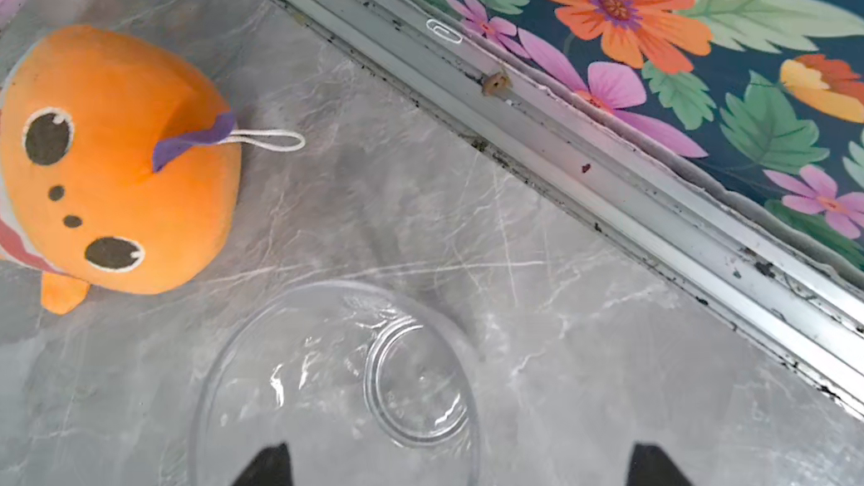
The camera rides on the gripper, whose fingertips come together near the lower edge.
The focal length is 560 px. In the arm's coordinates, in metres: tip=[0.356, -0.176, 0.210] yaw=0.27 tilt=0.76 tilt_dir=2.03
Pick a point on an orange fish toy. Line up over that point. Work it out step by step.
Orange fish toy: pixel (95, 174)
Where the gripper would land: (512, 382)
Error right in the image ≈ -0.168 m
Error up in the image ≈ 0.081 m
Image right, in the arm's axes = (cos(yaw), sin(yaw)) = (cos(0.27), sin(0.27)) = (0.964, 0.267)
Image up, in the arm's axes = (-sin(yaw), cos(yaw)) = (-0.267, 0.964)
Move = error right × image right + error up × image up = -0.168 × (0.964, 0.267) + 0.081 × (-0.267, 0.964) = (-0.184, 0.033) m
Goal = tip + move = (0.356, -0.176) + (-0.184, 0.033) = (0.172, -0.143) m
Distance to move = √((-0.184)² + 0.033²) = 0.187 m
Already lined up (within 0.02 m)? 0.187 ≥ 0.02, so no
